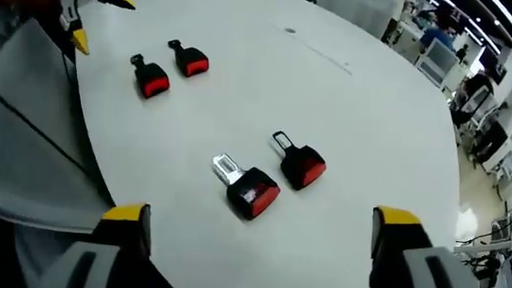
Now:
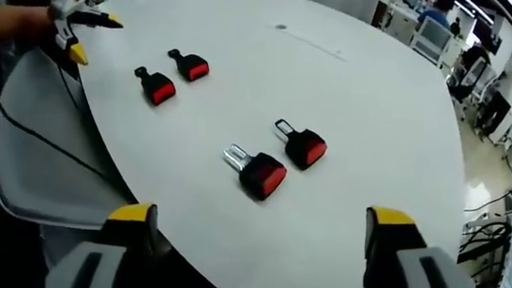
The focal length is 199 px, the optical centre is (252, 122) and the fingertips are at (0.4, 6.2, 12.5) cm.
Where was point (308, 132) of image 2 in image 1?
[308, 149]
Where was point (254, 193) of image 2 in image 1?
[242, 212]
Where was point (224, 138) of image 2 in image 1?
[215, 144]
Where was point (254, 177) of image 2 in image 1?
[244, 194]
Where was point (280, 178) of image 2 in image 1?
[272, 198]
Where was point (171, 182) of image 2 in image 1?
[153, 187]
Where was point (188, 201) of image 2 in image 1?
[170, 210]
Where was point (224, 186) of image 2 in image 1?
[210, 200]
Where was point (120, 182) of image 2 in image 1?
[100, 181]
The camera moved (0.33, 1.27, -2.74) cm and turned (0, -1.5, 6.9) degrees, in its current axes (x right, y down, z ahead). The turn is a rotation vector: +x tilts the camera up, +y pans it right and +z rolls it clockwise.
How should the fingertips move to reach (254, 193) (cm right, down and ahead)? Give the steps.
Match in image 1: (242, 212)
Lens distortion: too large to triangulate
Depth ≈ 24.0 cm
Right of the camera ≈ 0.3 cm
Down from the camera ≈ 9.0 cm
Offset = (right, down, depth) − fingertips = (0.3, 9.0, 24.0) − (0.4, 6.2, 12.5) = (-0.1, 2.8, 11.5) cm
If I closed now, would that point be between the fingertips? no
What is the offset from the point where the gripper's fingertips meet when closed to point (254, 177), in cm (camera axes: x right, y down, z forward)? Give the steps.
Match in image 1: (244, 194)
Lens distortion: too large to triangulate
Depth ≈ 23.4 cm
Right of the camera = (x − centre x) × depth / focal length = (254 − 252) × 23.4 / 199 = 0.2 cm
Down from the camera = (y − centre y) × depth / focal length = (177 − 122) × 23.4 / 199 = 6.5 cm
Offset = (right, down, depth) − fingertips = (0.2, 6.5, 23.4) − (0.4, 6.2, 12.5) = (-0.2, 0.3, 10.9) cm
If I closed now, would that point be between the fingertips? no
